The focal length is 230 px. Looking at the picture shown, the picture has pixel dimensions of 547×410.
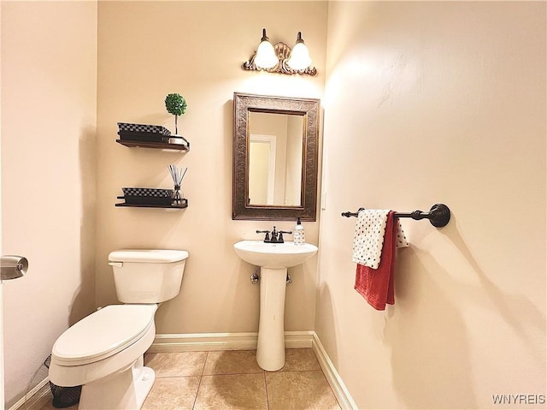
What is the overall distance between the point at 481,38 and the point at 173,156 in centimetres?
160

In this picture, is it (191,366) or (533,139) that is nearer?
(533,139)

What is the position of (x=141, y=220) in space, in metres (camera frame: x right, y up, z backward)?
(-0.92, -0.11, -1.62)

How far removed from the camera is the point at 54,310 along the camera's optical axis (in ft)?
4.25

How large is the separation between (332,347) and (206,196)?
1275mm

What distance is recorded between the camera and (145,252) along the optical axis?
1512 mm

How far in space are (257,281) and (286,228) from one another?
436 millimetres

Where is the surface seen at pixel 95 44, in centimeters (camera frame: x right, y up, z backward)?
(-117, 106, -154)

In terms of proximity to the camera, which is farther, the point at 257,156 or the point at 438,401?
the point at 257,156

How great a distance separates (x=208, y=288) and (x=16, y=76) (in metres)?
1.52

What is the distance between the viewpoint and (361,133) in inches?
46.0

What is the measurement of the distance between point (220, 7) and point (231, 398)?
247 centimetres

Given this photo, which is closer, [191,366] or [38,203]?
[38,203]

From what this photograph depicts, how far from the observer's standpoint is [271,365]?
4.95 feet

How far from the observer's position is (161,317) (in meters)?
1.68

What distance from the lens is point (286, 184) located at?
1711 millimetres

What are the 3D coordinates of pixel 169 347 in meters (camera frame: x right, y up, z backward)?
(-0.74, -1.02, -1.67)

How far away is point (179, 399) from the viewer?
1.29m

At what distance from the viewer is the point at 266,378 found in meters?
1.45

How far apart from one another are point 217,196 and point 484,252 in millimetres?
1441

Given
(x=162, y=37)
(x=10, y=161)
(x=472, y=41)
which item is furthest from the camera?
(x=162, y=37)

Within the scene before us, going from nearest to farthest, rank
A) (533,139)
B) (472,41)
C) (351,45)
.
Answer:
1. (533,139)
2. (472,41)
3. (351,45)

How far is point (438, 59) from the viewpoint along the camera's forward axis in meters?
0.72
